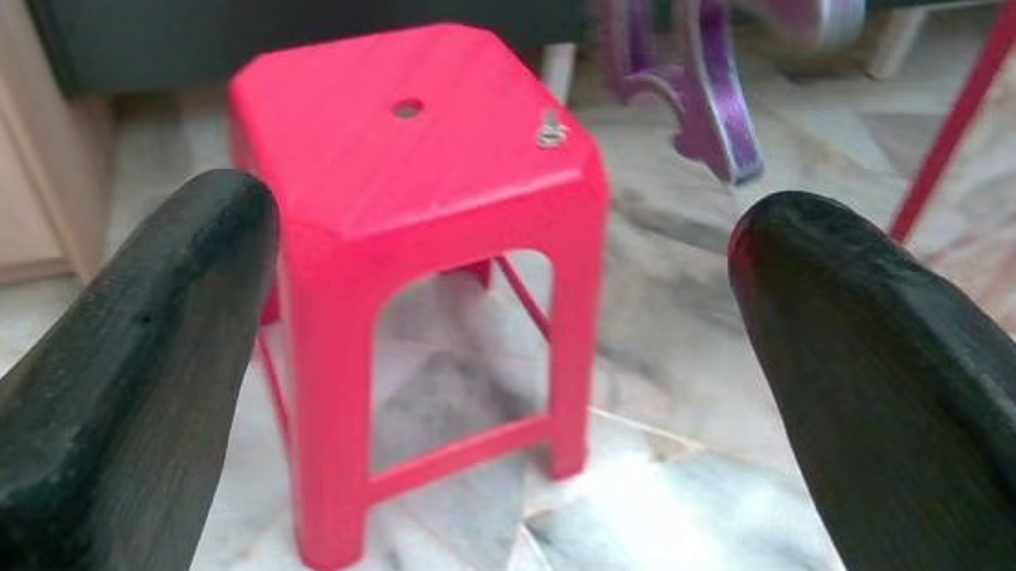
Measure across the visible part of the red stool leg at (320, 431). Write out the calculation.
True size ~ 7.0 cm
Edges: (291, 431), (370, 431)
Size in the image = 370 - 291 = 79 px
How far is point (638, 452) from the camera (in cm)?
89.4
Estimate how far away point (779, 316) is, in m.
0.090
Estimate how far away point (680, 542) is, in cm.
81.5
